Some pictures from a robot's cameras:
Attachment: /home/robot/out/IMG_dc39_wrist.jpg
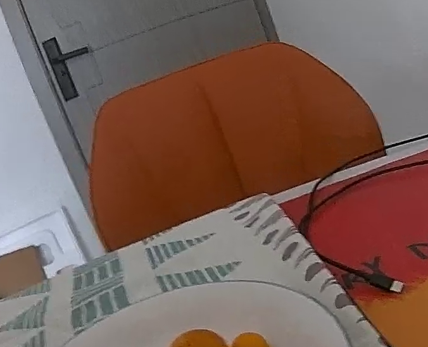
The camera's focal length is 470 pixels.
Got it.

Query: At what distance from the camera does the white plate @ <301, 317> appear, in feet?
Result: 0.8
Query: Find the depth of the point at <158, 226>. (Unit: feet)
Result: 2.4
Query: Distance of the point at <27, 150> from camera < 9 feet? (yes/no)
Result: Yes.
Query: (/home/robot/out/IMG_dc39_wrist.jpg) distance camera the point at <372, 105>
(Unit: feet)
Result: 4.1
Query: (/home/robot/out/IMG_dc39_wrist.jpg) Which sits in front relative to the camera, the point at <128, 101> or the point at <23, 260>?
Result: point at <128, 101>
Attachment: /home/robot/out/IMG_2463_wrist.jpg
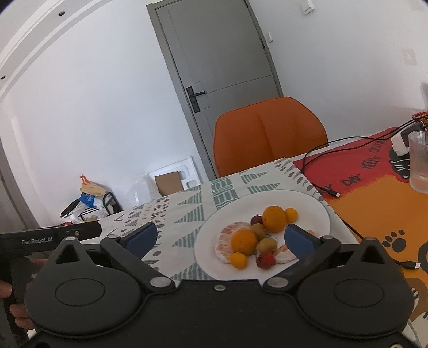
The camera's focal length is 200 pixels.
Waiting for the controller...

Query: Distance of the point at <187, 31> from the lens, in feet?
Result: 4.5
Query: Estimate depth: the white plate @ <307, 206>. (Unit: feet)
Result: 1.0
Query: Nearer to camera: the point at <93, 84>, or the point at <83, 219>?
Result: point at <93, 84>
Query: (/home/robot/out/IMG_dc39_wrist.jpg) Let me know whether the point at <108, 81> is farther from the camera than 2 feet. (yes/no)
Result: Yes.
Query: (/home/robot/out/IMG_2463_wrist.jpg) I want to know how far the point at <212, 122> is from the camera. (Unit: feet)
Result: 5.5
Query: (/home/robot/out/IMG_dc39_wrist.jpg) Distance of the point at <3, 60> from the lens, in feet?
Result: 5.1
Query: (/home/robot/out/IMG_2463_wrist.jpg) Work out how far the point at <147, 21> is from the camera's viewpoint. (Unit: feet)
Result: 4.3
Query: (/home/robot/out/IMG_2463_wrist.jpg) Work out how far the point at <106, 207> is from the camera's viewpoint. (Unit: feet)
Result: 5.6
